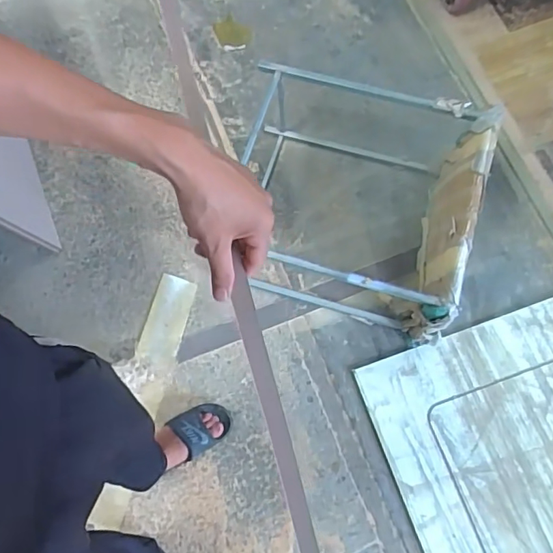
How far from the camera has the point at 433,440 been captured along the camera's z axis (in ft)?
4.29

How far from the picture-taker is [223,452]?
1.32 meters

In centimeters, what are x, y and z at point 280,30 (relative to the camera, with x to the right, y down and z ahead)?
(1.3, -84.2, 173.7)

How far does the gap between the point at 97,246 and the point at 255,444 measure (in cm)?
74.1

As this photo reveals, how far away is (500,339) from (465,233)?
0.40 meters

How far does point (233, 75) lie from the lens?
5.517 feet

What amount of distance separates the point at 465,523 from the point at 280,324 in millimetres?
677

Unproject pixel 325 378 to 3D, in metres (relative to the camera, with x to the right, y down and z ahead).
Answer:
(0.133, 0.274, 1.361)

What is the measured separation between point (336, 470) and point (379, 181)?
831 mm

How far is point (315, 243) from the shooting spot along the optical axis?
4.899ft

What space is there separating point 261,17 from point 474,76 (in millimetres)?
749

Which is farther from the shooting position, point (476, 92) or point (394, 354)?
point (476, 92)

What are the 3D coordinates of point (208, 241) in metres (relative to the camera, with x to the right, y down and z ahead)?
(-0.062, -0.032, 0.465)

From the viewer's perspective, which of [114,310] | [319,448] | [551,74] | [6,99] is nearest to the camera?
[6,99]

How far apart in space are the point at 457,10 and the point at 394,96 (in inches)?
24.98

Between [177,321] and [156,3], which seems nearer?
[177,321]

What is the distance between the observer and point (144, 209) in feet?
5.10

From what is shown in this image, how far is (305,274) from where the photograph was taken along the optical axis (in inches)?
57.31

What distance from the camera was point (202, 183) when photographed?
1.410ft

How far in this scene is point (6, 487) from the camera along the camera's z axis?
394 mm

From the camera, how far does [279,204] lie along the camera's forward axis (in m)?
1.53

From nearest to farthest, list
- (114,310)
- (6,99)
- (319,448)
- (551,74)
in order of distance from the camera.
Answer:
(6,99)
(319,448)
(114,310)
(551,74)
